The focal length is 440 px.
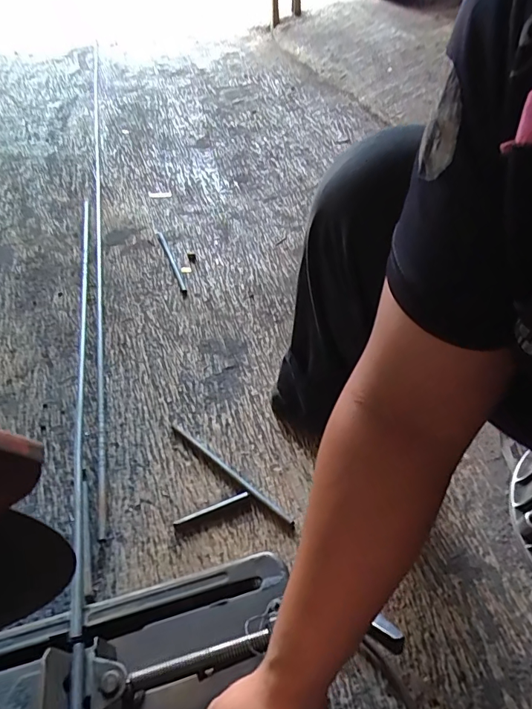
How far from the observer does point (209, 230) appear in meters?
1.12

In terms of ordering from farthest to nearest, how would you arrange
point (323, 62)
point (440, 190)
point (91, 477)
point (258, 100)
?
point (323, 62) → point (258, 100) → point (91, 477) → point (440, 190)

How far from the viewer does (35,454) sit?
225 millimetres

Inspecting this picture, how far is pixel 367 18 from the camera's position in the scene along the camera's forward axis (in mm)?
2147

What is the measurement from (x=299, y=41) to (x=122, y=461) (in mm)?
2365

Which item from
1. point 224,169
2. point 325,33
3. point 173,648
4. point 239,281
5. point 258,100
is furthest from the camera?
point 325,33

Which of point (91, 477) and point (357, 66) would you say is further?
point (357, 66)

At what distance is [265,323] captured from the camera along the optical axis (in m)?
0.89

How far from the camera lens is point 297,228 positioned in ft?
3.66

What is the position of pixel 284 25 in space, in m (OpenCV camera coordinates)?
(0.099, -1.794, 2.386)

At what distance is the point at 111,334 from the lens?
0.89 m

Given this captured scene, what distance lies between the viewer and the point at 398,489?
0.30 meters

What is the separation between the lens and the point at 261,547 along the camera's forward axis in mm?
594

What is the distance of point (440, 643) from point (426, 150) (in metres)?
0.54

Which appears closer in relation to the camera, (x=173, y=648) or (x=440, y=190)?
(x=440, y=190)

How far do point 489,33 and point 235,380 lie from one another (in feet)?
2.15

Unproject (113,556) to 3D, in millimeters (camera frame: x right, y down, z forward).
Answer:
(-207, 273, 592)

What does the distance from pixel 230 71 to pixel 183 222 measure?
1380mm

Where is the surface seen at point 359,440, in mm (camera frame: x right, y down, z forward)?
(65, 60, 304)

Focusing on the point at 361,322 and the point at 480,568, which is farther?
the point at 480,568

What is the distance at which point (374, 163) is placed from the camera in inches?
13.50

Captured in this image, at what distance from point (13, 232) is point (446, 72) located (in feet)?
3.97
